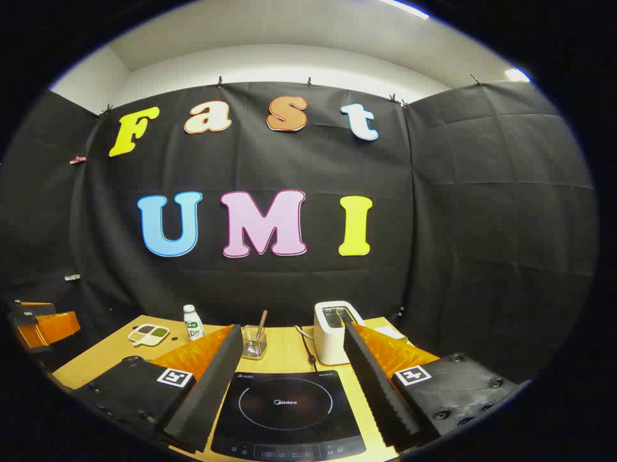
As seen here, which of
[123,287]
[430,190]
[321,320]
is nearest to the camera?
[321,320]

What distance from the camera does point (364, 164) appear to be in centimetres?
97.6

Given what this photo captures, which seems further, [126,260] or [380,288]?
[380,288]

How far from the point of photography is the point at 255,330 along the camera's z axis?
0.618 metres

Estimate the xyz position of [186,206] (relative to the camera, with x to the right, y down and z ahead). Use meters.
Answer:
(-0.525, -0.126, 0.785)

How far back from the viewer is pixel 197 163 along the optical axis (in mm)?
789

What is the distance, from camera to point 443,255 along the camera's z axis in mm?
878

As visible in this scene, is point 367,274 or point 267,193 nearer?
point 267,193

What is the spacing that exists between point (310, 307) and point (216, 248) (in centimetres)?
53.0

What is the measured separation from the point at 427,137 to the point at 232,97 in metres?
1.107

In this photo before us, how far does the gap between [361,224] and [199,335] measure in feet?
2.816

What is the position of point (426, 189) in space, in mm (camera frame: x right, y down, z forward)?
(648, -258, 985)

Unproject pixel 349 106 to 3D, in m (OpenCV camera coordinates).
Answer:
(0.252, -0.806, 0.965)

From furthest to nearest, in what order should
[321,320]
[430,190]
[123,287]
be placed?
[430,190] → [123,287] → [321,320]

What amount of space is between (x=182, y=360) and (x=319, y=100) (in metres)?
1.242

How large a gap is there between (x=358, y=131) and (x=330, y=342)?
42.71 inches

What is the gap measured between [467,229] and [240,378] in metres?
1.100

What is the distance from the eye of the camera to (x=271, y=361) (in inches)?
20.70

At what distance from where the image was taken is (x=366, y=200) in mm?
974

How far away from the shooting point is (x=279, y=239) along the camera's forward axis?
0.886 meters

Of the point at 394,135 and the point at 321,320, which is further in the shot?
the point at 394,135

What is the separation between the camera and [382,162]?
100.0 cm

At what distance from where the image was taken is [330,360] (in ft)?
1.590
